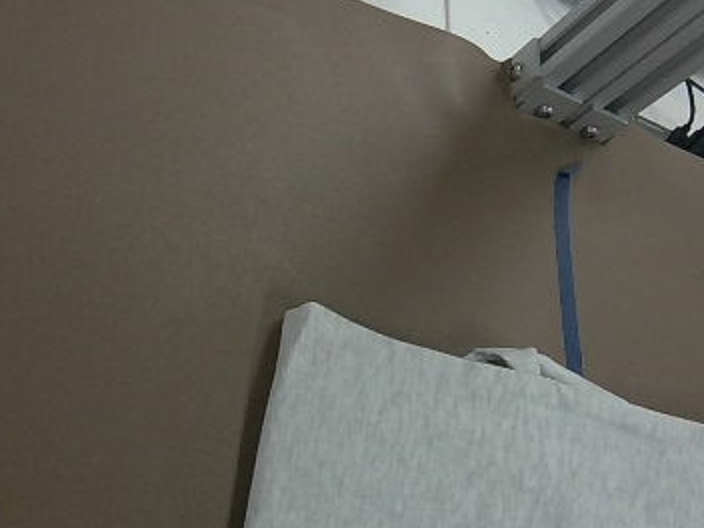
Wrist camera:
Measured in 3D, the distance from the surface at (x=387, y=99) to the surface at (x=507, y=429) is 166 millimeters.
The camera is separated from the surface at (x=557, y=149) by 494 millimeters.
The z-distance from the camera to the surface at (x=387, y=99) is 444 millimeters.
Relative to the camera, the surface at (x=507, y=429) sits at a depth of 386 millimeters.
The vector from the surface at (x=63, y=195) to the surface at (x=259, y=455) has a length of 116 millimeters.
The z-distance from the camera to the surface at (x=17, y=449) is 293 millimeters.
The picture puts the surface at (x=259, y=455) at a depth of 332 millimeters.
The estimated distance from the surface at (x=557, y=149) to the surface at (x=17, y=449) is 316 millimeters.
